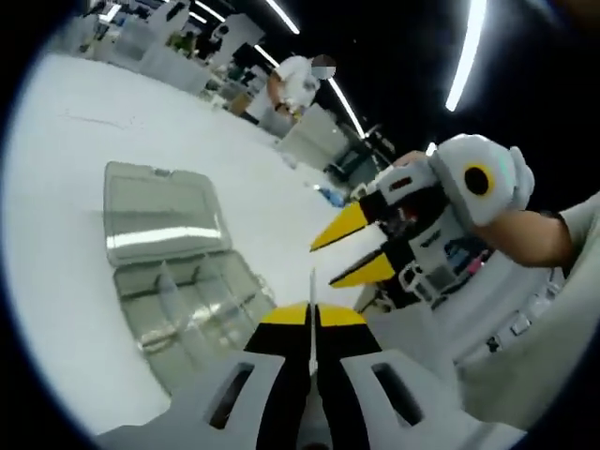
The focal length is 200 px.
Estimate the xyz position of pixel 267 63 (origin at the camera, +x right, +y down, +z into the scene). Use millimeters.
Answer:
(-945, -3573, 3503)

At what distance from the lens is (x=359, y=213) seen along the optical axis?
0.486ft

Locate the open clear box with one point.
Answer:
(178, 272)

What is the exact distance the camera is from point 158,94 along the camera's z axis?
0.508m

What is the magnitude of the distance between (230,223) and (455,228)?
0.347 metres

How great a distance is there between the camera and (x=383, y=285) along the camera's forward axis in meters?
2.690

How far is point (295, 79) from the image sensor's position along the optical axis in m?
1.258

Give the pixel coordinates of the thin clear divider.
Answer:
[312,292]

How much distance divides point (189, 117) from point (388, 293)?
2.941 meters

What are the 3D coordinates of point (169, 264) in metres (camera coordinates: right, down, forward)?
(-0.138, 0.046, 0.158)

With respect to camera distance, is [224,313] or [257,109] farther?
[257,109]

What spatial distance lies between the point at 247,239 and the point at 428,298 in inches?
101.93

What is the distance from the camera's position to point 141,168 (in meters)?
0.168

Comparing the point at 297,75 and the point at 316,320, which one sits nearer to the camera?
the point at 316,320

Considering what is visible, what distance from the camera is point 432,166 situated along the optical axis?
5.83 inches

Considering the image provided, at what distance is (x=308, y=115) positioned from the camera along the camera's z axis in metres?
1.072

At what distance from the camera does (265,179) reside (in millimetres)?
652

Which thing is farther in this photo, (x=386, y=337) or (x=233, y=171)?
(x=233, y=171)

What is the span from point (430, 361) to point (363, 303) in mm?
2036

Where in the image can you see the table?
(75,187)
